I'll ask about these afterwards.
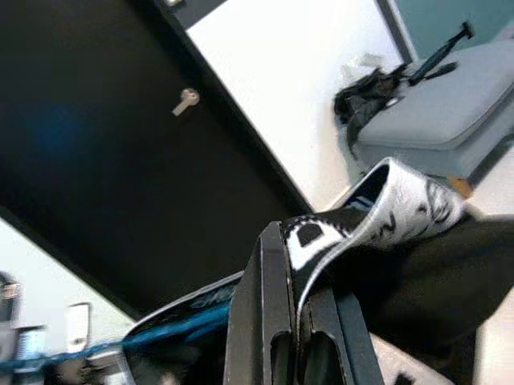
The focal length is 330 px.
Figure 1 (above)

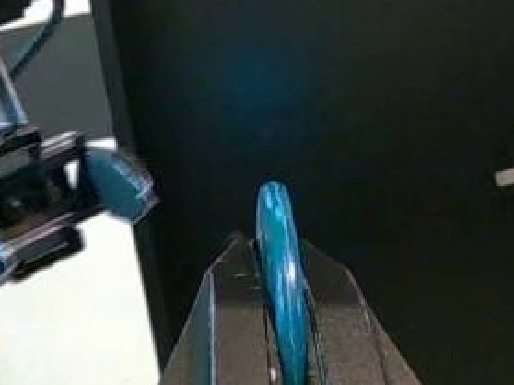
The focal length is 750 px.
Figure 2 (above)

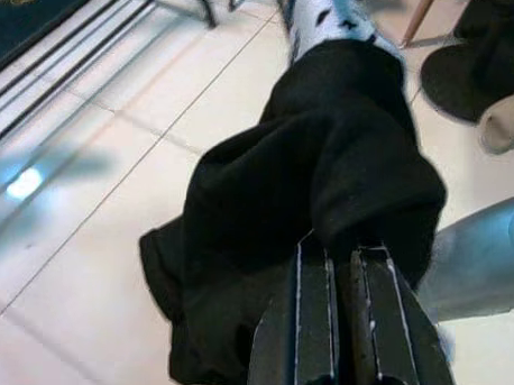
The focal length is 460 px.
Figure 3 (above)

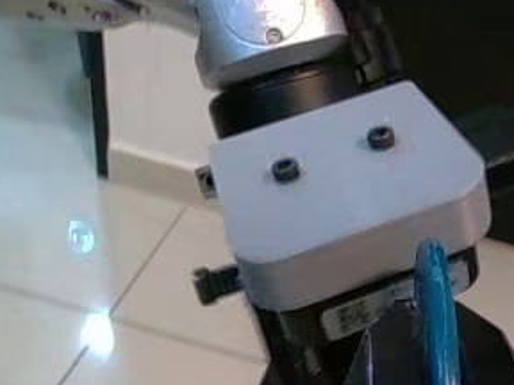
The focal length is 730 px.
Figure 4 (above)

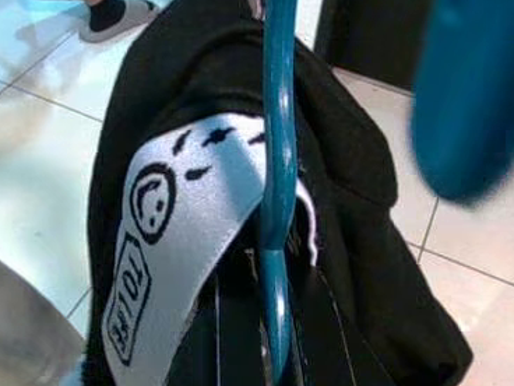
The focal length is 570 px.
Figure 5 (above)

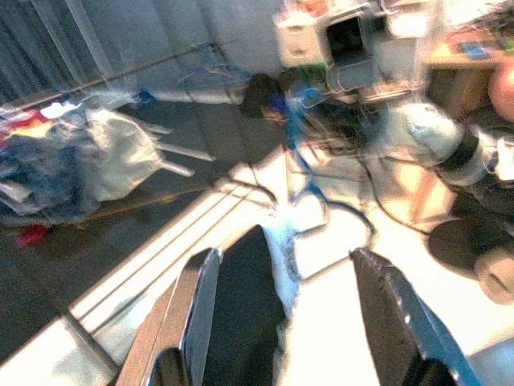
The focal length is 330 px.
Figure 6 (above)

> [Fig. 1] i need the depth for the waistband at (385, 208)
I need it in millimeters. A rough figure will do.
Measured from the camera, the waistband at (385, 208) is 80mm away.
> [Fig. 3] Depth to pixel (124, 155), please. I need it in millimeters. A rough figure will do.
Measured from the camera, pixel (124, 155) is 1196mm away.
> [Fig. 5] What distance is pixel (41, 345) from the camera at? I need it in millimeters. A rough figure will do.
From the lens, pixel (41, 345) is about 423mm away.
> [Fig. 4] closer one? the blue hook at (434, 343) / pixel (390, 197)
Weighing the blue hook at (434, 343) against pixel (390, 197) for camera distance, the nearer is the blue hook at (434, 343).
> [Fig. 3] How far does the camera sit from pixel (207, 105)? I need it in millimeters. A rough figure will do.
The estimated depth of pixel (207, 105) from the camera is 1261mm.
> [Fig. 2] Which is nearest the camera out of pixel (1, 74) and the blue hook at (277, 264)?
Comparing pixel (1, 74) and the blue hook at (277, 264), the smaller distance from the camera belongs to the blue hook at (277, 264).
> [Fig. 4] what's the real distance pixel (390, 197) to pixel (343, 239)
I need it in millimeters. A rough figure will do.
As the crow flies, pixel (390, 197) to pixel (343, 239) is 13mm.
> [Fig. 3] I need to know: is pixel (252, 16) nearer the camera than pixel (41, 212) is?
no
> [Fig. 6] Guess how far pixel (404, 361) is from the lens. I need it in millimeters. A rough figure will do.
Measured from the camera, pixel (404, 361) is 71mm away.
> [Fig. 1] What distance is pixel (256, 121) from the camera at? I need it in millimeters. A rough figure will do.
The camera is separated from pixel (256, 121) by 1173mm.
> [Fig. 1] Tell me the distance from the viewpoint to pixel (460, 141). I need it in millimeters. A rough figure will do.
The camera depth at pixel (460, 141) is 913mm.
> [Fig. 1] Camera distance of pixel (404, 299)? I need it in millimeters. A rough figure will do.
From where the picture was taken, pixel (404, 299) is about 101mm away.
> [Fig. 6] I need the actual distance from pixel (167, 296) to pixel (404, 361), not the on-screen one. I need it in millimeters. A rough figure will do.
A straight line from pixel (167, 296) to pixel (404, 361) would be 57mm long.
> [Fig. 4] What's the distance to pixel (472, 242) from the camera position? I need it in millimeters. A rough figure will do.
The camera is separated from pixel (472, 242) by 141mm.
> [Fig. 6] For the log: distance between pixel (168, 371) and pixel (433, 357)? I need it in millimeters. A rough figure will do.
Taking depth into account, pixel (168, 371) and pixel (433, 357) are 54mm apart.
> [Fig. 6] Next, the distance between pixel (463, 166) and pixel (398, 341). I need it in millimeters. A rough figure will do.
The straight-line distance between pixel (463, 166) and pixel (398, 341) is 376mm.
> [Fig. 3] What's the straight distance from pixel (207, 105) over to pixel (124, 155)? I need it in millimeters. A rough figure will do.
The real-world distance between pixel (207, 105) and pixel (124, 155) is approximately 257mm.
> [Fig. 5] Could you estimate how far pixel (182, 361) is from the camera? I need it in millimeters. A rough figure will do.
From where the picture was taken, pixel (182, 361) is about 74mm away.
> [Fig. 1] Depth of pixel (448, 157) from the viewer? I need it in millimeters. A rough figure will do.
Pixel (448, 157) lies at roughly 956mm from the camera.
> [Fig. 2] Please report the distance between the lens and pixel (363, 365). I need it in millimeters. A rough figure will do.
Pixel (363, 365) has a depth from the camera of 78mm.
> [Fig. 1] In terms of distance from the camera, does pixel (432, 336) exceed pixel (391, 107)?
no
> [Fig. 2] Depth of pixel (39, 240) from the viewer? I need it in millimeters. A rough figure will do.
The camera is separated from pixel (39, 240) by 317mm.
